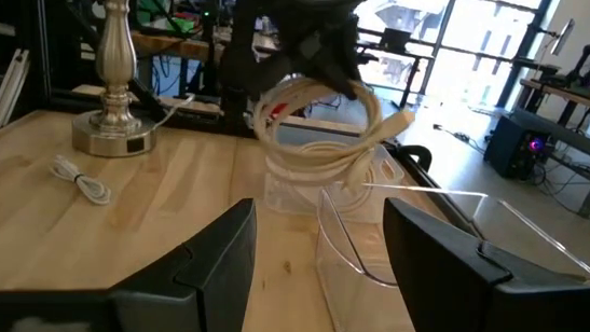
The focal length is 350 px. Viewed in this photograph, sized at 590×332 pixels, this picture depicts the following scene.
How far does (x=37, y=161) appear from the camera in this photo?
0.493m

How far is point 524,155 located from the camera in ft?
10.443

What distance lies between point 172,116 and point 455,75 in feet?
15.860

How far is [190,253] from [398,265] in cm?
5.6

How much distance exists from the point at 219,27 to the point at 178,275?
5.839ft

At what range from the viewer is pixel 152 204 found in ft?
1.493

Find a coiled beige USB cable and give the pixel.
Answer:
[318, 116]

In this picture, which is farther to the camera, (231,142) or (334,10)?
(231,142)

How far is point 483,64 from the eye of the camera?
463.7 centimetres

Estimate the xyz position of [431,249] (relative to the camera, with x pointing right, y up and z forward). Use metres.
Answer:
(0.030, -0.018, 0.077)

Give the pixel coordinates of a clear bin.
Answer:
(313,185)

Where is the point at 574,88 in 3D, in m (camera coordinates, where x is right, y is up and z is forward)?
(2.621, 0.723, 3.233)

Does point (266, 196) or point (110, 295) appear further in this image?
point (266, 196)

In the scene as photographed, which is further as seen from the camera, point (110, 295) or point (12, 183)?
point (12, 183)

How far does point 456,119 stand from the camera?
14.658 feet

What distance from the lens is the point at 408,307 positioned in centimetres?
9.1

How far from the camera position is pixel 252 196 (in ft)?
1.698

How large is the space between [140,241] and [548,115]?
13.952 ft

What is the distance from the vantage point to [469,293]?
0.065 metres
